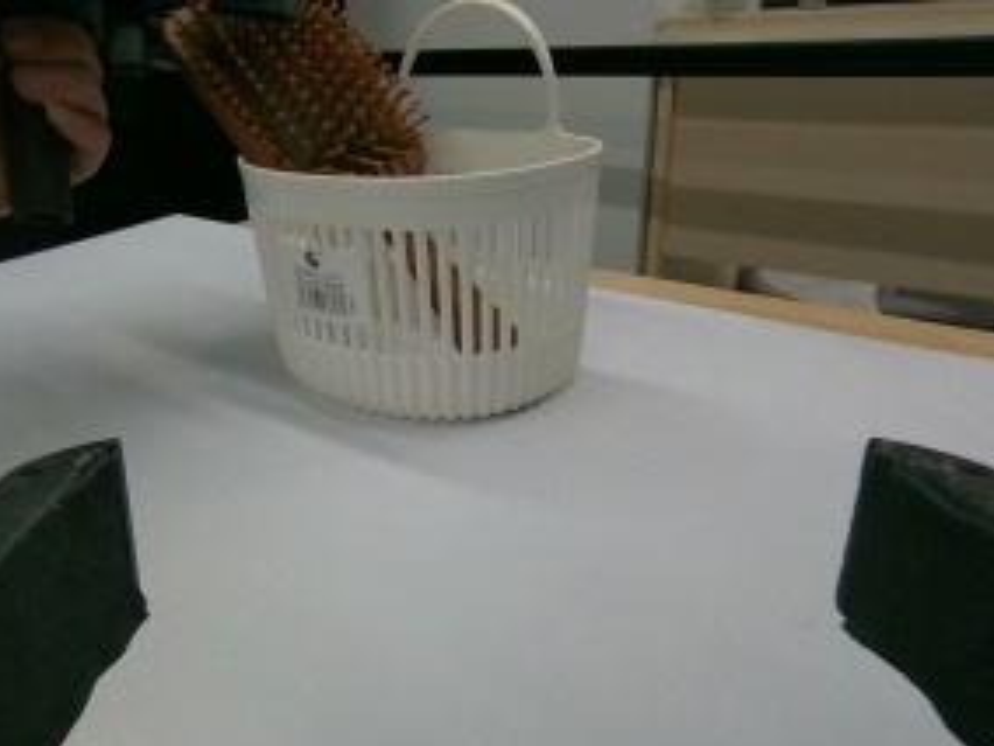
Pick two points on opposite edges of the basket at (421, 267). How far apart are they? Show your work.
Physical span ≈ 14.1 cm
Opposite edges: (261, 252), (597, 182)
Span in the image = √((597 − 261)² + (252 − 182)²) = 343 px
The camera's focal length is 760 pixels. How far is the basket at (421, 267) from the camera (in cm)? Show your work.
Depth = focal length × physical span / span in the image = 760 × 14.1 / 343 = 31.2 cm
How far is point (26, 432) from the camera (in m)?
0.335
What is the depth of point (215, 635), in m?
0.218
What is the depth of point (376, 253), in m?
0.284
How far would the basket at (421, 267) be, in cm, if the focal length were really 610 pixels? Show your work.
Depth = focal length × physical span / span in the image = 610 × 14.1 / 343 = 25.1 cm
